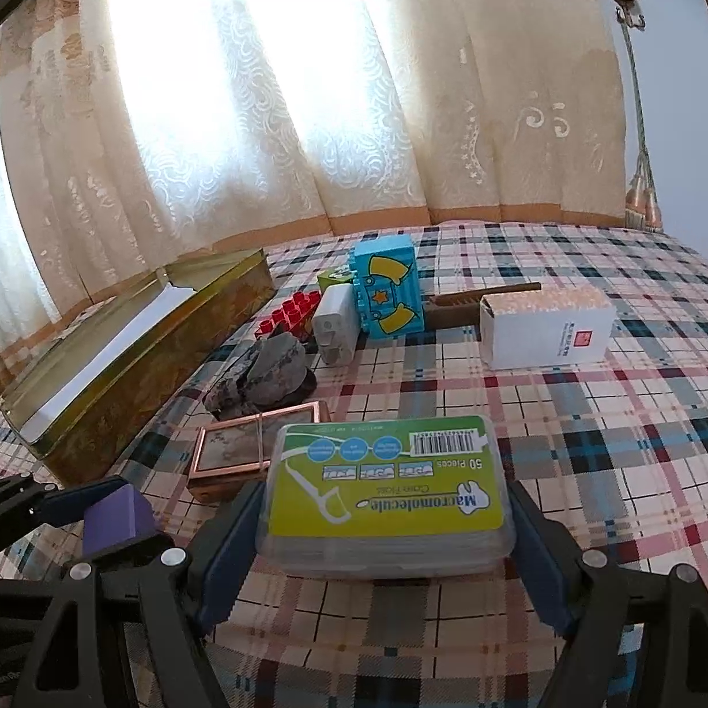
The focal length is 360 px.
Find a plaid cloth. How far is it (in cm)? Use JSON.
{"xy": [382, 665], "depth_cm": 9.1}
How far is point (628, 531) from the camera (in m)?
0.109
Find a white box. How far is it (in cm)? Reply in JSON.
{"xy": [555, 324], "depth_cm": 17.3}
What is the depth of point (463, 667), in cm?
8.6
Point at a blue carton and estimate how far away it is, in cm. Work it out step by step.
Location: (388, 296)
Edges: (379, 236), (393, 335)
Size in pixels = sqrt((393 - 379)^2 + (335 - 236)^2) = 100 px
Real size ≈ 6.8 cm
Depth = focal length * real size / size in pixels = 360 * 6.8 / 100 = 24.5 cm
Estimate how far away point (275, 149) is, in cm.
39.6
